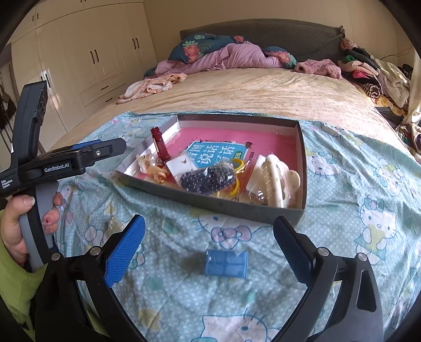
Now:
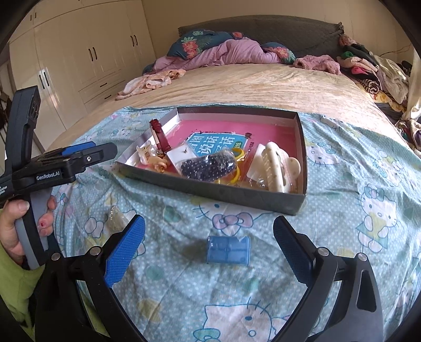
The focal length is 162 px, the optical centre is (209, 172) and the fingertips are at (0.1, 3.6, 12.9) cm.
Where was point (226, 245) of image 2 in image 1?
[223, 259]
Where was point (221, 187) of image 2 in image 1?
[220, 200]
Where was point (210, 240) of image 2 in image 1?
[208, 253]
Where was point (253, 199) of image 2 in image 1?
[252, 212]
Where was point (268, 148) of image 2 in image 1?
[268, 161]
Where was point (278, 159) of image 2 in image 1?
[278, 172]
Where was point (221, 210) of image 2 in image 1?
[220, 223]
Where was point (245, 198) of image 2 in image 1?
[244, 211]
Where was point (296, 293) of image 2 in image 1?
[292, 305]
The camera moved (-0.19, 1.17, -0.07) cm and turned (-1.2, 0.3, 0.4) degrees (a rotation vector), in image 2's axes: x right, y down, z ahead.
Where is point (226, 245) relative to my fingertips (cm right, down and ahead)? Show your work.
Same point in image 1: (223, 259)
Lens distortion: too large to triangulate
Depth ≈ 14.9 cm
Right of the camera ≈ 1.7 cm
Down from the camera ≈ 7.2 cm
Offset = (right, down, depth) - fingertips = (1.7, 7.2, 14.9) - (0.1, 3.6, 12.9) = (1.6, 3.6, 2.0) cm
Would closing now pinch that exact spot? no
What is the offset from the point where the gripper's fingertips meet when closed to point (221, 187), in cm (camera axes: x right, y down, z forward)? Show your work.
Same point in image 1: (220, 200)
Lens distortion: small
Without the rotation = (220, 200) rotated by (1.2, -0.3, -0.4) degrees = (219, 196)
Shift in y = 196 - 187 = 9 px, too small to triangulate
Depth ≈ 18.4 cm
Right of the camera = (x - centre x) · depth / focal length = (221 - 209) · 18.4 / 162 = 1.4 cm
Down from the camera = (y - centre y) · depth / focal length = (187 - 172) · 18.4 / 162 = 1.7 cm
Offset = (right, down, depth) - fingertips = (1.4, 1.7, 18.4) - (0.1, 3.6, 12.9) = (1.3, -1.9, 5.5) cm
Would closing now pinch that exact spot? no
